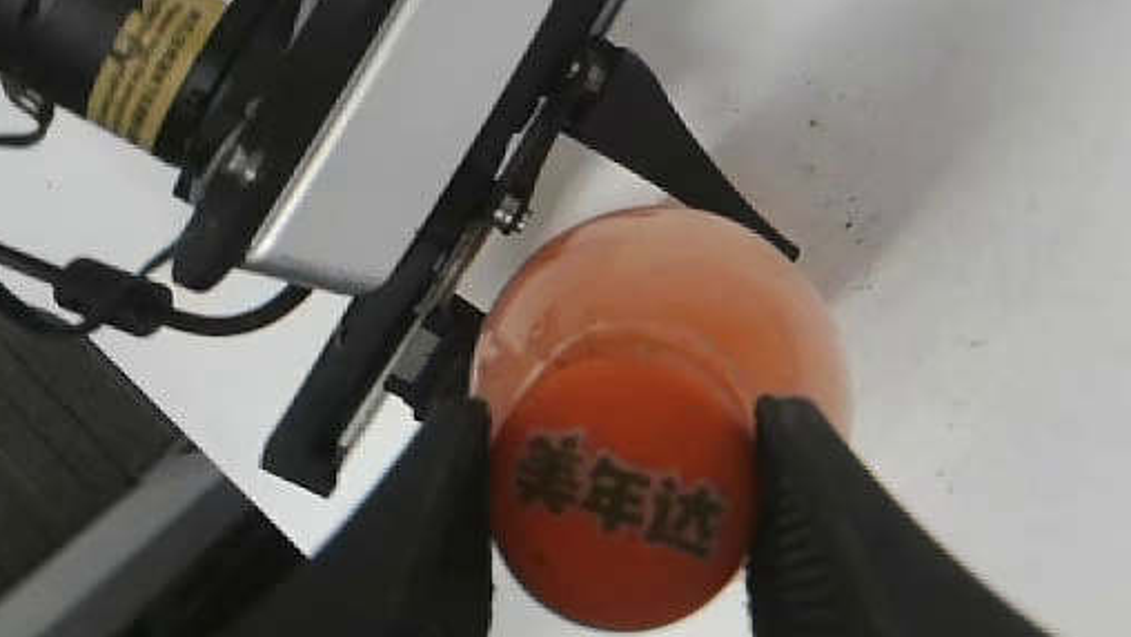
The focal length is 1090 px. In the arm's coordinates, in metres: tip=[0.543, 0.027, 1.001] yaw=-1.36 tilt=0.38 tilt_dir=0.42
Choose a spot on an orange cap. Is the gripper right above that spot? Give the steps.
Orange cap: pixel (620, 511)
Where the gripper would land: (626, 487)
Gap right in the image ≈ -0.001 m
Gap up in the image ≈ -0.001 m
Image right, in the arm's axes = (cos(yaw), sin(yaw)) = (cos(-1.36), sin(-1.36)) = (0.209, -0.978)
Image up, in the arm's axes = (-sin(yaw), cos(yaw)) = (0.978, 0.209)
Move = gap right · image right + gap up · image up = -0.001 · (0.209, -0.978) + (-0.001) · (0.978, 0.209) = (-0.001, 0.001) m
New position = tip + move = (0.543, 0.027) + (-0.001, 0.001) = (0.542, 0.028) m
Length of the move = √((-0.001)² + 0.001²) = 0.001 m
Lined up (within 0.02 m)? 0.001 < 0.02, so yes
